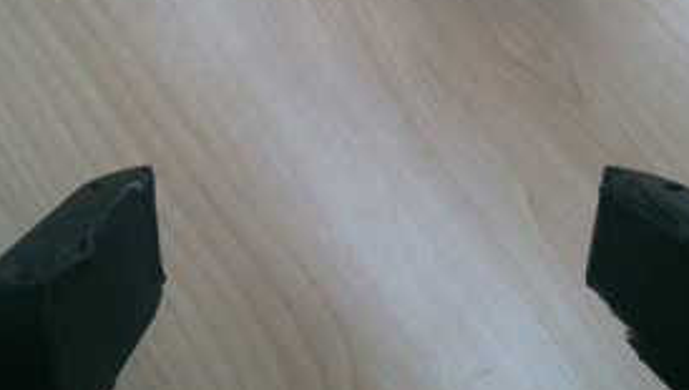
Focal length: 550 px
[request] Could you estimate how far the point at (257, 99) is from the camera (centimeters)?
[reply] The camera is 23cm from the point at (257, 99).
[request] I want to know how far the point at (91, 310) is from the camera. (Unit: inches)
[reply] The depth is 3in.
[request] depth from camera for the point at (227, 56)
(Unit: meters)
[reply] Its depth is about 0.23m.
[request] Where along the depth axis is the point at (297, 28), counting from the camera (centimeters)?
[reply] Somewhere near 24cm.
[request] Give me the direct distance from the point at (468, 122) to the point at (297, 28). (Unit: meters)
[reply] Estimated: 0.09m.
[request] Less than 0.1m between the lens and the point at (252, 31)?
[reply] No
